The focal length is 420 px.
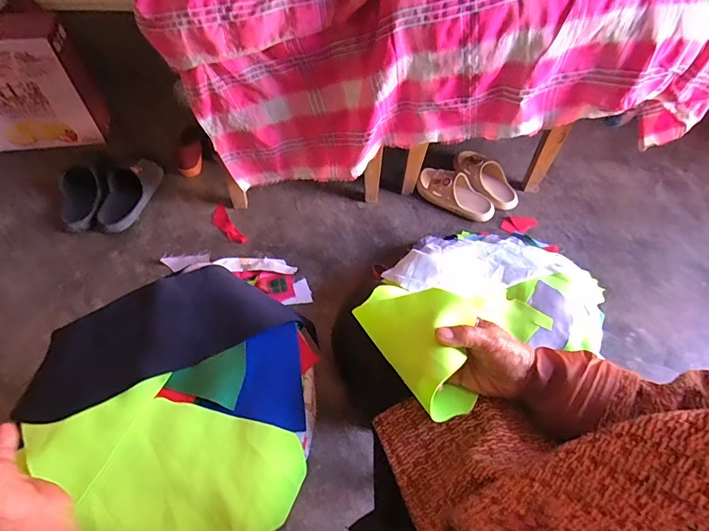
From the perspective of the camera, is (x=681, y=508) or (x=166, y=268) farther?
(x=166, y=268)

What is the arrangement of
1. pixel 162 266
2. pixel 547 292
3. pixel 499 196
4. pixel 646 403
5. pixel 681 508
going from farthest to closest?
pixel 499 196 → pixel 162 266 → pixel 547 292 → pixel 646 403 → pixel 681 508

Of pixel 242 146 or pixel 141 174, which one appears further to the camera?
pixel 141 174

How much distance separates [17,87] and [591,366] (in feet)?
4.395

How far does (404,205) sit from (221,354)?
2.553 ft

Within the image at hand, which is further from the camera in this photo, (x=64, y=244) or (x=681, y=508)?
(x=64, y=244)

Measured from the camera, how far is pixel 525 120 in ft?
2.598

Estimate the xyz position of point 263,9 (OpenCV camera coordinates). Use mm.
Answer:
(-151, -425, 703)

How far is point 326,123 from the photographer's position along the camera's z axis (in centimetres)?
86.8

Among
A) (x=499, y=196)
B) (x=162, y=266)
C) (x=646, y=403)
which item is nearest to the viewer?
(x=646, y=403)

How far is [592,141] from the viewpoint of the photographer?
3.961 ft

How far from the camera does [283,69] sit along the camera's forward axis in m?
0.804

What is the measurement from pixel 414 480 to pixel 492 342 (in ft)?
0.487

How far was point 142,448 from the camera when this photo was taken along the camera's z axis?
396mm

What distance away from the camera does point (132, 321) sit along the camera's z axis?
481 millimetres

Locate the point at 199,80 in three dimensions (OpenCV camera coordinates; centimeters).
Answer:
(-29.1, -34.8, 79.6)

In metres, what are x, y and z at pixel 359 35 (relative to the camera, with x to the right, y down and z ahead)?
(0.008, -0.392, 0.723)

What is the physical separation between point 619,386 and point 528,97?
1.832 feet

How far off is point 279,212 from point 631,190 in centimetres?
96.4

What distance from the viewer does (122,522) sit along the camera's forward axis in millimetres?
362

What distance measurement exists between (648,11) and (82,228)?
1.224 m

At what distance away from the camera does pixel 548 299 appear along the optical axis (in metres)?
0.845

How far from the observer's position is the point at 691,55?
29.31 inches
